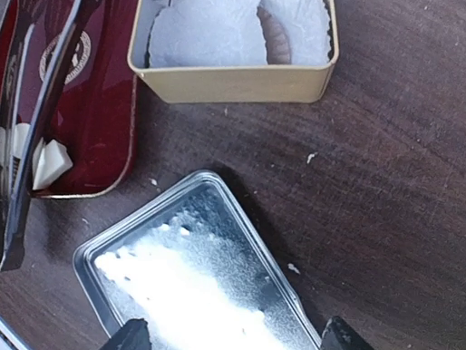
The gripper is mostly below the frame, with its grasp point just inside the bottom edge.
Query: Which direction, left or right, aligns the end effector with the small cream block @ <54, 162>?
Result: left
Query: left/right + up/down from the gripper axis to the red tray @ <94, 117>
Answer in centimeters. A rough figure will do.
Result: 10 left and 4 up
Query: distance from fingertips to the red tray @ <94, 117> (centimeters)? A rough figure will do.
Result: 18
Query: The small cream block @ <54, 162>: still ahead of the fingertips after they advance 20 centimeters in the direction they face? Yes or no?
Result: No.
